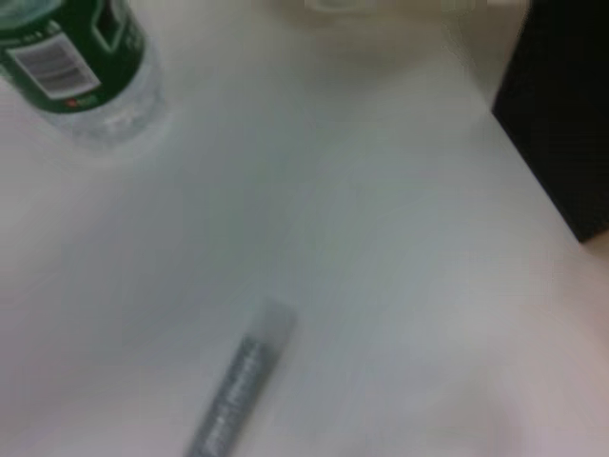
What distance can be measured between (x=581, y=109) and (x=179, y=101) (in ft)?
0.569

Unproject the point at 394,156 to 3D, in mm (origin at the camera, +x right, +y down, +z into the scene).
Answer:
(37, -33, 256)

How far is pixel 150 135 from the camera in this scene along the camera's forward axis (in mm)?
269

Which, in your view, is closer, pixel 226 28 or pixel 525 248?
pixel 525 248

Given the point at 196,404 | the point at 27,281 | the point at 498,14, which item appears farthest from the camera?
the point at 498,14

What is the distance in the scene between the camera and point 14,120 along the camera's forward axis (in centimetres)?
27.6

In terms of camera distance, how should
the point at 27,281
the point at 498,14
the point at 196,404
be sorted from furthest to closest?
the point at 498,14 → the point at 27,281 → the point at 196,404

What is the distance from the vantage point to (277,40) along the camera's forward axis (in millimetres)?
282

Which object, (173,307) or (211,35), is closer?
(173,307)

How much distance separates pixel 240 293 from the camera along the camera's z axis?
239 millimetres

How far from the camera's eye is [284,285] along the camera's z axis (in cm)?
23.9

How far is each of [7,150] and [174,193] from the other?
0.084 meters

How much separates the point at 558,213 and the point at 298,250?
0.358ft

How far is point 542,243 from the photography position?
238mm

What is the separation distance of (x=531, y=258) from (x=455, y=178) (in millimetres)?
46

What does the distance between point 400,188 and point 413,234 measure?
0.073ft

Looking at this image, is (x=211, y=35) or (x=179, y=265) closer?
(x=179, y=265)

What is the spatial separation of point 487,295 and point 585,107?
8.0 cm

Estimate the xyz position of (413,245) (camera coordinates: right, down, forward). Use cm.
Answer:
(4.3, 0.6, 24.1)

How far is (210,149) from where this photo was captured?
10.38 inches

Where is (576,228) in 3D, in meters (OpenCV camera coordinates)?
(0.107, -0.001, 0.234)

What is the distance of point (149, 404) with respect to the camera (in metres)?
0.227

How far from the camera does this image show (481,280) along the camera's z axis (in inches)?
9.23
